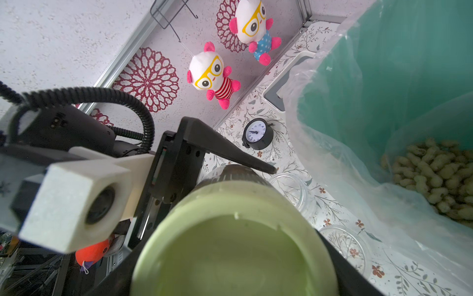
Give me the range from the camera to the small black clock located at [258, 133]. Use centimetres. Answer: roughly 50 centimetres
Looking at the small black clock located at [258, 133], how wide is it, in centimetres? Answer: roughly 9 centimetres
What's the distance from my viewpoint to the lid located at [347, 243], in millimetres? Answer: roughly 313 millimetres
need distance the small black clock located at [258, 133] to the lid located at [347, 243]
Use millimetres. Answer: roughly 315 millimetres
